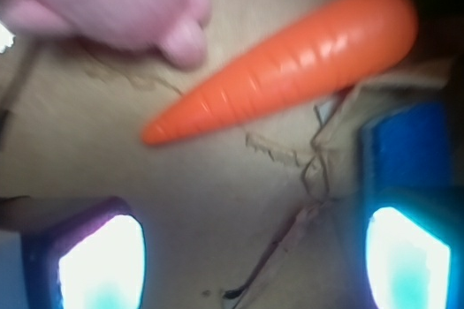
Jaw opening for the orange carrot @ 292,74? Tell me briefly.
A gripper closing on the orange carrot @ 292,74 needs an opening of about 0.023 m.
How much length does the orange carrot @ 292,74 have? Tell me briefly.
Lengthwise, the orange carrot @ 292,74 comes in at around 0.098 m.
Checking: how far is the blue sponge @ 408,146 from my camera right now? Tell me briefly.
The distance from the camera to the blue sponge @ 408,146 is 0.100 m.
